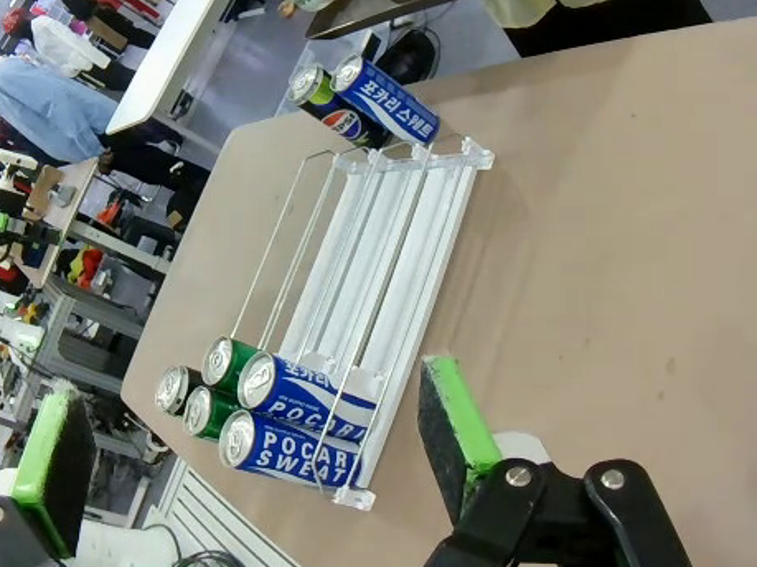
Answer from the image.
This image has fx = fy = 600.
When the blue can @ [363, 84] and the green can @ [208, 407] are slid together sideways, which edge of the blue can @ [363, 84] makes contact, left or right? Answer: Left.
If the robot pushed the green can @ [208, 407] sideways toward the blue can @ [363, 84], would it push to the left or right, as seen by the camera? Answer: Right.
